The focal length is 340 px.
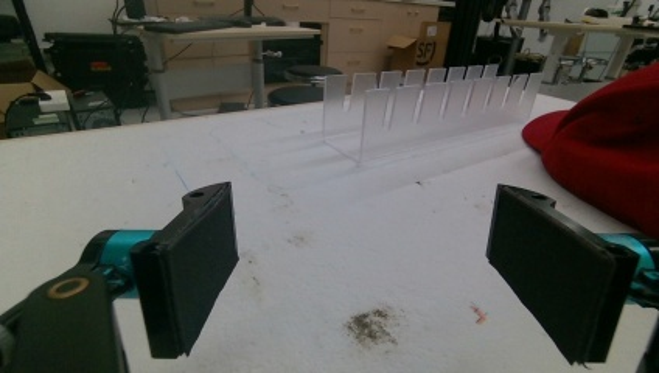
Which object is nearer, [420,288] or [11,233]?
[420,288]

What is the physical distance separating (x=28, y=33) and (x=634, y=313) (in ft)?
9.91

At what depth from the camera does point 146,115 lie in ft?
6.96

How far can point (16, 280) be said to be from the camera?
0.572 ft

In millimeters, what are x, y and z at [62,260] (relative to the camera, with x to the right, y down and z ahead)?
(-150, 42, 188)

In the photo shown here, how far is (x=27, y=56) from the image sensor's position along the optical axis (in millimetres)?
2188

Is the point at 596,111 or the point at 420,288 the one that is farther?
the point at 596,111

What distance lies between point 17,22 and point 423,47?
283.2 centimetres

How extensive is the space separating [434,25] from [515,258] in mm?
3088

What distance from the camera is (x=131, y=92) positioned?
2284mm

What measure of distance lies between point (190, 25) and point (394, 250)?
1569 millimetres

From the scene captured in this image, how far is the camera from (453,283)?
0.619ft

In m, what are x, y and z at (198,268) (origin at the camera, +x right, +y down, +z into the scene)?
(-0.030, 0.019, 0.077)

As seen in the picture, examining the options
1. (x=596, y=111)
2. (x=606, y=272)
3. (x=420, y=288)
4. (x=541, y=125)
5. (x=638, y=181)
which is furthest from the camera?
(x=541, y=125)

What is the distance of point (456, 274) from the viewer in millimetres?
195

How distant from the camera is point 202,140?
1.148 ft

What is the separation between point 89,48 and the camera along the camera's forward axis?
7.066ft

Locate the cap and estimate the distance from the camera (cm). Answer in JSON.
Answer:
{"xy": [606, 156], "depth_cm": 26.8}
